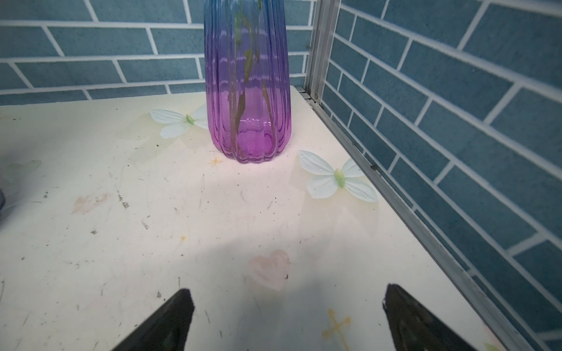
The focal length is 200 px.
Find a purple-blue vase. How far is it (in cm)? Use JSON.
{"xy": [247, 91], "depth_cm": 21.6}
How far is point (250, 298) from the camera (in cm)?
16.1
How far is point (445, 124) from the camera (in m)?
0.24
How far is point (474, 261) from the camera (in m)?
0.23
